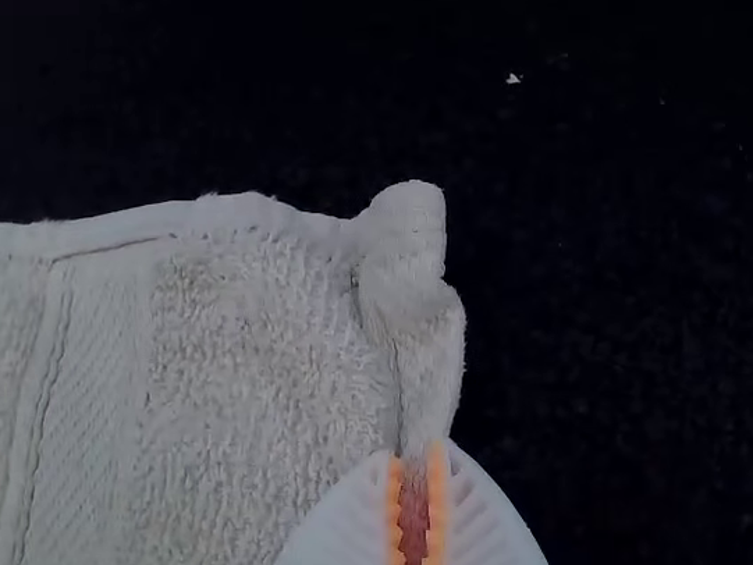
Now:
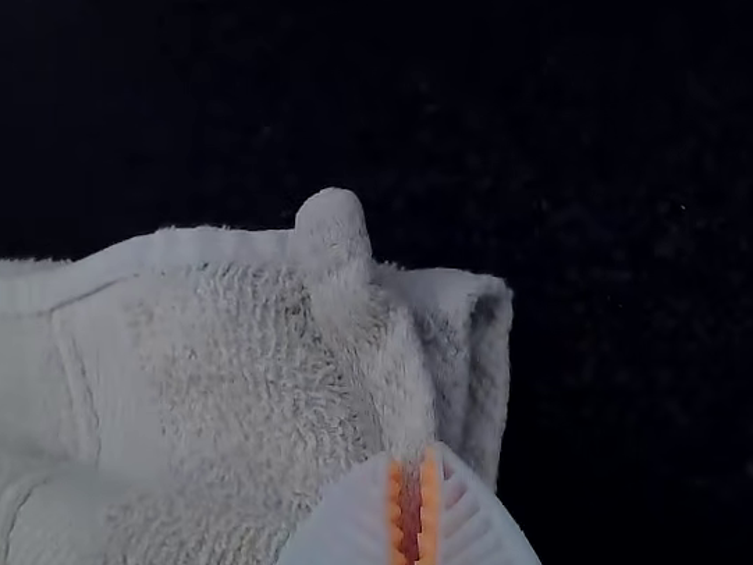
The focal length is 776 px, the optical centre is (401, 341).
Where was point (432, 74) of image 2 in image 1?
out of view
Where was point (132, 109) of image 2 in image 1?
out of view
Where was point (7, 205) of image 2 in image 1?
out of view
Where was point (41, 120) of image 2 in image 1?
out of view
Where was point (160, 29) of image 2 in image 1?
out of view
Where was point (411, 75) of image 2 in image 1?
out of view
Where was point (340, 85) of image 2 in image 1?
out of view
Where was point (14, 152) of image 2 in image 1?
out of view
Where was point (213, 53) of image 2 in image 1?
out of view
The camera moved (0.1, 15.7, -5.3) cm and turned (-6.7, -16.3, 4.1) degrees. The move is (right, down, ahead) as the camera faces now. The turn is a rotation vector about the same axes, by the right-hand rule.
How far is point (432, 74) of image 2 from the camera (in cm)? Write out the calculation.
Same point in image 1: out of view, so can't triangulate
Depth by eye ≈ 15.2 cm
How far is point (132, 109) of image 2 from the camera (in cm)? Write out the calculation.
Same point in image 1: out of view, so can't triangulate
Depth by eye ≈ 19.4 cm
